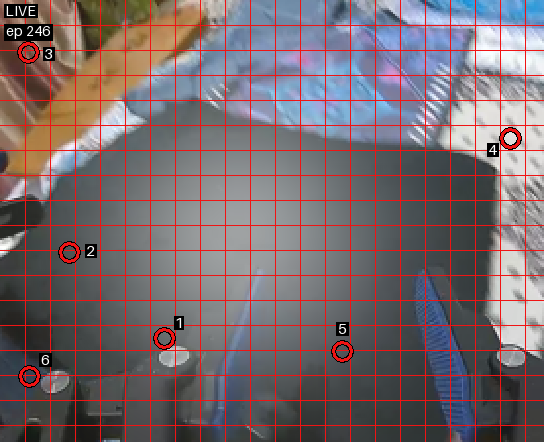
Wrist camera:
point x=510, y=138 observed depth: 26.2 cm
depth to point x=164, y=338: 20.2 cm
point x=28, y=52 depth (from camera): 142.7 cm
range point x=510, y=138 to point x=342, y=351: 20.7 cm
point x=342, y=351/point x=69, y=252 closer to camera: point x=342, y=351
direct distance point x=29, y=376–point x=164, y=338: 11.1 cm
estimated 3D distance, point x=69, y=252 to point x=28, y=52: 163.9 cm
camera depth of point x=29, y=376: 21.7 cm
